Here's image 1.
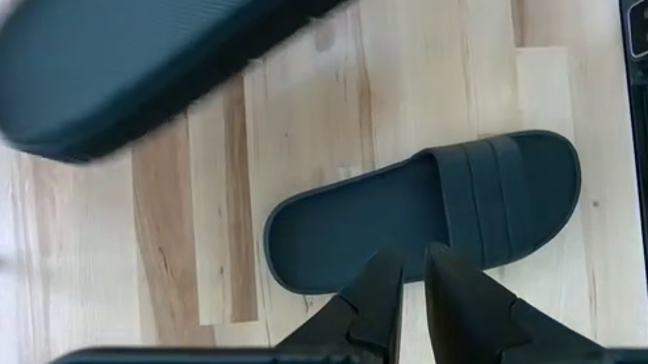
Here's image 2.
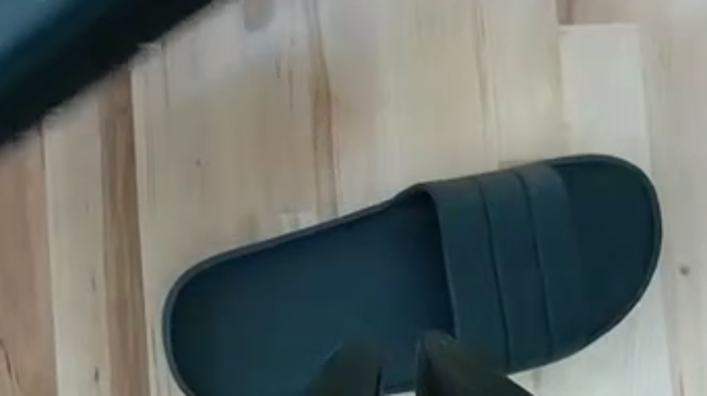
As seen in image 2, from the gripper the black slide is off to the right.
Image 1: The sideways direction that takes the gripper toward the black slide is right.
